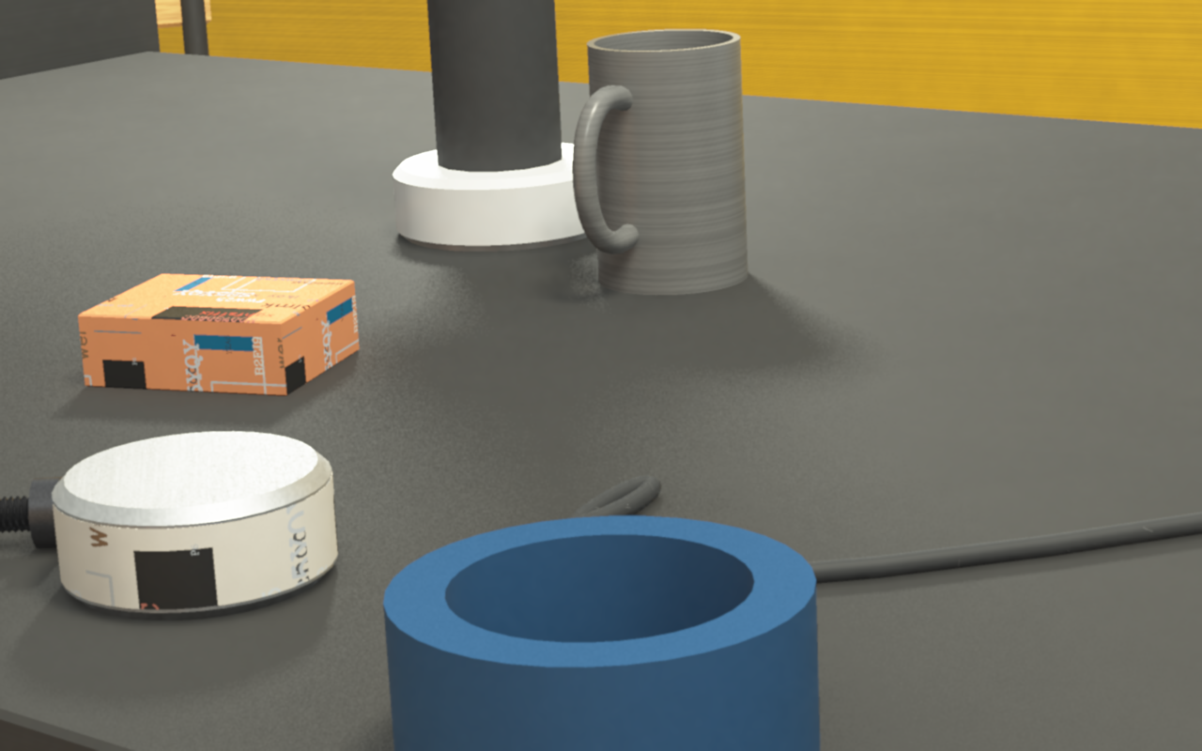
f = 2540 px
Checking point <485, 734> against the mug at <663, 161>, the farther from the camera turns out to be the mug at <663, 161>.
Measured from the camera, the box at <220, 334> is 0.98 meters away.
From the camera's viewpoint, the farther of point <661, 221> and the can at <195, 525> is point <661, 221>.
The z-distance from the camera to point <306, 470> is 0.77 meters.
The estimated depth of point <439, 295> from the camera is 1.13 meters.
In this photo, of point <851, 582> and point <727, 564>, the one closer to the camera is point <727, 564>.
Relative to the camera, point <731, 750> sits at a depth of 0.59 meters.
